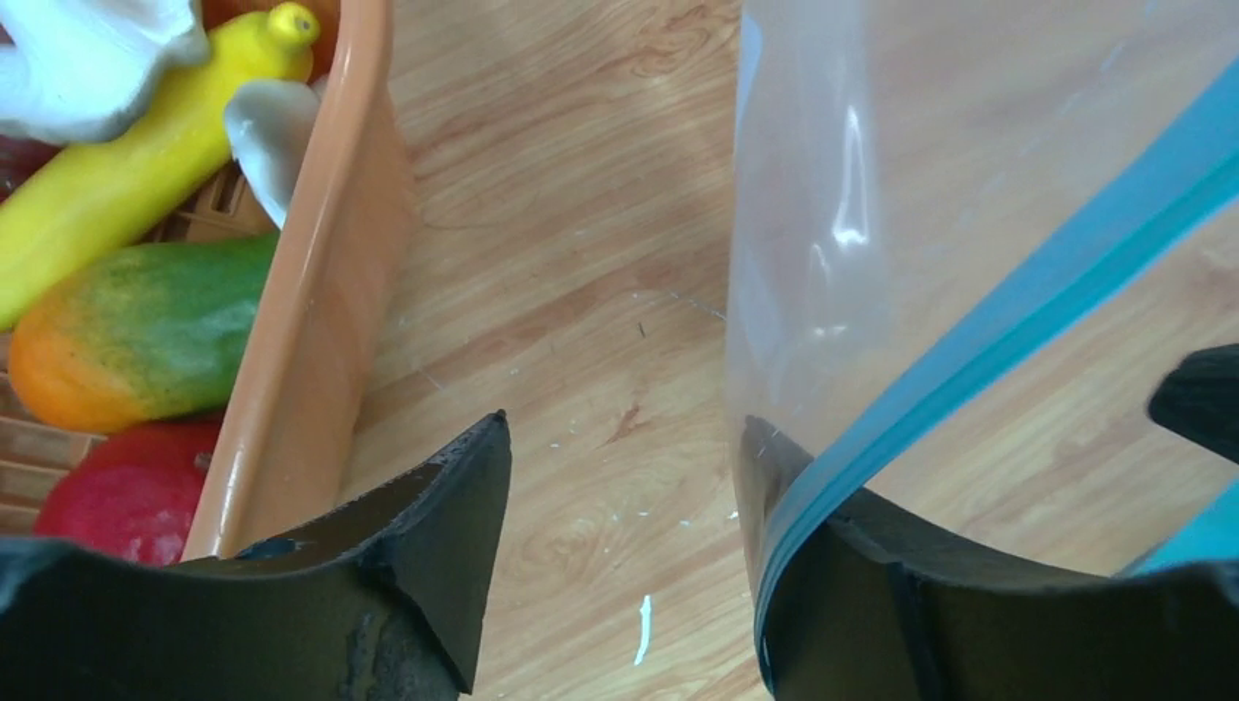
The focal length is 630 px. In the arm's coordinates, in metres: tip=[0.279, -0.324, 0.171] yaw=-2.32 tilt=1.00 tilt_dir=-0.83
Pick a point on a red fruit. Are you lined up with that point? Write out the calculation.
Red fruit: at (117, 511)
Spot straight below the gripper: (580, 423)
Error right in the picture ≈ -0.146 m
Error up in the picture ≈ -0.028 m
Picture right, in the arm's axes = (cos(yaw), sin(yaw)) = (cos(-2.32), sin(-2.32)) = (-0.681, -0.732)
Picture up, in the arm's axes = (-sin(yaw), cos(yaw)) = (0.732, -0.681)
Move = error right × picture right + error up × picture up = -0.146 × (-0.681, -0.732) + (-0.028) × (0.732, -0.681) = (0.079, 0.126) m
Target = tip + move = (0.279, -0.324) + (0.079, 0.126) = (0.358, -0.198) m
Length of the move = √(0.079² + 0.126²) = 0.149 m
Lined up (within 0.02 m)? 0.149 ≥ 0.02, so no
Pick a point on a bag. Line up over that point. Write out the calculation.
Bag: at (935, 219)
Spot straight below the gripper: (580, 423)
Error right in the picture ≈ 0.188 m
Error up in the picture ≈ 0.111 m
Picture right, in the arm's axes = (cos(yaw), sin(yaw)) = (cos(-2.32), sin(-2.32)) = (-0.681, -0.732)
Picture up, in the arm's axes = (-sin(yaw), cos(yaw)) = (0.732, -0.681)
Move = error right × picture right + error up × picture up = 0.188 × (-0.681, -0.732) + 0.111 × (0.732, -0.681) = (-0.047, -0.213) m
Target = tip + move = (0.279, -0.324) + (-0.047, -0.213) = (0.232, -0.537) m
Length of the move = √((-0.047)² + (-0.213)²) = 0.218 m
Lined up before the move (within 0.02 m)? 0.218 ≥ 0.02, so no
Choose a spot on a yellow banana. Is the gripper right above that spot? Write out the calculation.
Yellow banana: at (124, 154)
Spot straight below the gripper: (580, 423)
Error right in the picture ≈ -0.169 m
Error up in the picture ≈ 0.093 m
Picture right, in the arm's axes = (cos(yaw), sin(yaw)) = (cos(-2.32), sin(-2.32)) = (-0.681, -0.732)
Picture up, in the arm's axes = (-sin(yaw), cos(yaw)) = (0.732, -0.681)
Move = error right × picture right + error up × picture up = -0.169 × (-0.681, -0.732) + 0.093 × (0.732, -0.681) = (0.183, 0.060) m
Target = tip + move = (0.279, -0.324) + (0.183, 0.060) = (0.462, -0.264) m
Length of the move = √(0.183² + 0.060²) = 0.193 m
Lined up (within 0.02 m)? 0.193 ≥ 0.02, so no
